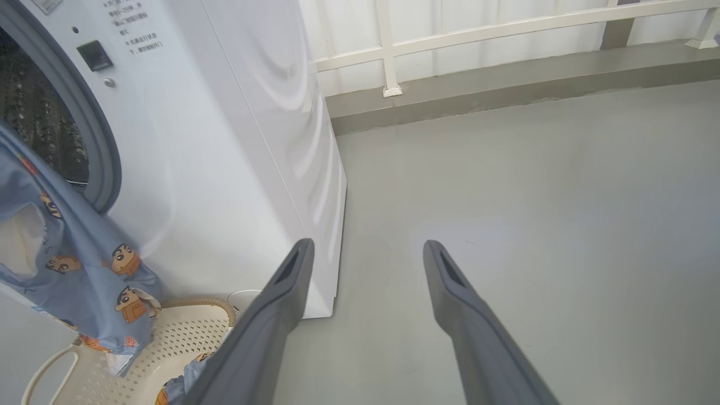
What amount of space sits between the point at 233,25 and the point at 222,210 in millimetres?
176

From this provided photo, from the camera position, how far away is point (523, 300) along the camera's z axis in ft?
1.326

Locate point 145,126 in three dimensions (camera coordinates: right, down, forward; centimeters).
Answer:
(-18.8, -6.7, 23.7)

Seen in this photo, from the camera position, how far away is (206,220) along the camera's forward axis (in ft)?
0.989

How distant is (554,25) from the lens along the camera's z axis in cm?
78.0

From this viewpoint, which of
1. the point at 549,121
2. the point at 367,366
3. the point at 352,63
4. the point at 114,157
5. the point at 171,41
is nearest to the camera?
the point at 171,41

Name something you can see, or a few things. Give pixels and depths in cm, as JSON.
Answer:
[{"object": "low grey kerb", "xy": [506, 85], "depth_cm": 80.4}, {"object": "white railing", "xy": [388, 50], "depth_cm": 81.0}]

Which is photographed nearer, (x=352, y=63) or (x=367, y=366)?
(x=367, y=366)

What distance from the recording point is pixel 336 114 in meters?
0.870

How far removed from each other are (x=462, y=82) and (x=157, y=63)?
2.856ft

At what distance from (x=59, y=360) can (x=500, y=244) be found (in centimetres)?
69.8

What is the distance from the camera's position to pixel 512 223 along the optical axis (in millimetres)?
511

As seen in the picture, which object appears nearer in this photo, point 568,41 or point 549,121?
point 549,121

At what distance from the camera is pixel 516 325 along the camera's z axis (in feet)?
1.252

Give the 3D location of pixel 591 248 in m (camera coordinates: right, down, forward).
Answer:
(0.370, 0.074, 0.438)

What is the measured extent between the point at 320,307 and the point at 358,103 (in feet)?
2.231

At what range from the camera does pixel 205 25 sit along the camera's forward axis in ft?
0.674

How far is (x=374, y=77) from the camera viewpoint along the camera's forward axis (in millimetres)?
911
